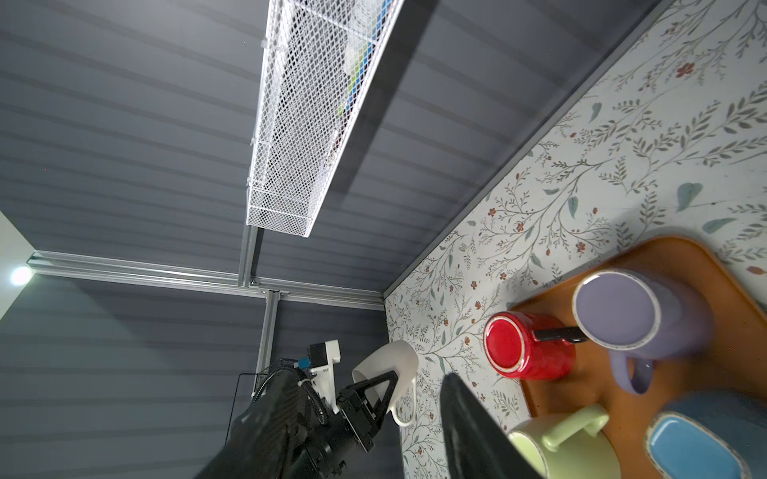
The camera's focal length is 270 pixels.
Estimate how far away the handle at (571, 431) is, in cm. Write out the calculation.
True span: about 8.3 cm
Opposite edges: (545, 447), (607, 412)
Span in the image = sqrt((607 - 545)^2 + (447 - 412)^2) = 71 px
Distance = focal length * true span / span in the image = 270 * 8.3 / 71 = 31.6 cm
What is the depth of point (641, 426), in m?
0.295
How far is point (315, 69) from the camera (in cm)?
33.2
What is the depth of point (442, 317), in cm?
64.0
